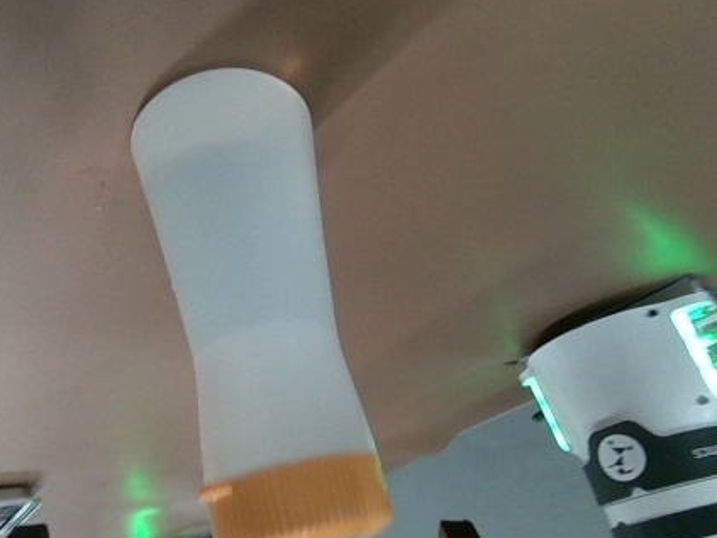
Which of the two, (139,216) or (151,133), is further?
(139,216)

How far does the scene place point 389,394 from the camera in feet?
2.199

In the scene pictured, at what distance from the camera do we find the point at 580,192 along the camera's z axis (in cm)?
38.5

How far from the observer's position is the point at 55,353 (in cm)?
39.3

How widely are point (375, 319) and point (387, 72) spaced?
24.9cm

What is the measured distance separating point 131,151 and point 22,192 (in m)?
0.056

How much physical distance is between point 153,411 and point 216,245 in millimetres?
377

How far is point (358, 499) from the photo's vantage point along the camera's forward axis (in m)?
0.180

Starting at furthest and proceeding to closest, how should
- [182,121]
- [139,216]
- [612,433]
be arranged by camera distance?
[612,433]
[139,216]
[182,121]

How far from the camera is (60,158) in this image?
0.247 metres

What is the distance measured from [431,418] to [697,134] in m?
0.527

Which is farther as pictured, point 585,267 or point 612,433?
point 612,433

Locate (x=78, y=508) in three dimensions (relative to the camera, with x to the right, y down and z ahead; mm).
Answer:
(-362, 310, 804)

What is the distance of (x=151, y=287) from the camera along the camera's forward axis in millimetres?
354

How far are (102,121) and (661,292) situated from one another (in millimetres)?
494

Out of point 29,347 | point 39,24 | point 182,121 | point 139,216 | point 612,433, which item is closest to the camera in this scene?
point 39,24

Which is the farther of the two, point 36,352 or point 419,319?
point 419,319

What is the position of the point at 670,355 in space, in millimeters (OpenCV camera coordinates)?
(253, 71, 559)

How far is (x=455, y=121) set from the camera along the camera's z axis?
0.295 m

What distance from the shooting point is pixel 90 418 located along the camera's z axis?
1.689 feet

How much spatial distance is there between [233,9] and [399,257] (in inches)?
8.37

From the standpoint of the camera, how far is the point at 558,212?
402mm

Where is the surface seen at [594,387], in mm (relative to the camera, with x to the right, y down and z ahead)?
(195, 100, 567)
